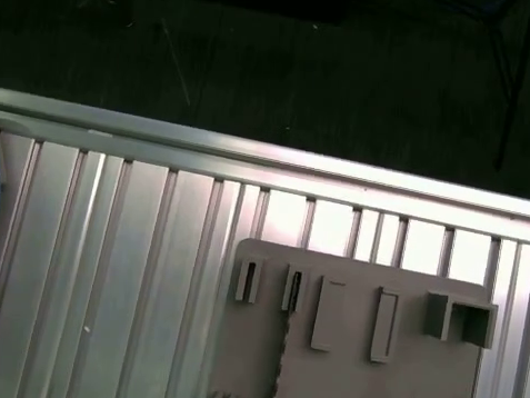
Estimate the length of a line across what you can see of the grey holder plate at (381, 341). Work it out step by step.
Actual size ≈ 20.9 cm
Opposite edges: (216, 348), (471, 396)
Size in the image = sqrt((471 - 216)^2 + (396 - 348)^2) = 259 px
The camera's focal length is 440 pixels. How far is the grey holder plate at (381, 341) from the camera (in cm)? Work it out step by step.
Distance from the camera = focal length * actual size / size in the image = 440 * 20.9 / 259 = 35.5 cm
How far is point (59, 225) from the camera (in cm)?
36.7
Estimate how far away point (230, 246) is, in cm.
36.7
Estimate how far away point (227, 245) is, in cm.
36.7
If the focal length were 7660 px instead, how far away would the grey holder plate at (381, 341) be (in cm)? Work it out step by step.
Distance from the camera = focal length * actual size / size in the image = 7660 * 20.9 / 259 = 618.1 cm
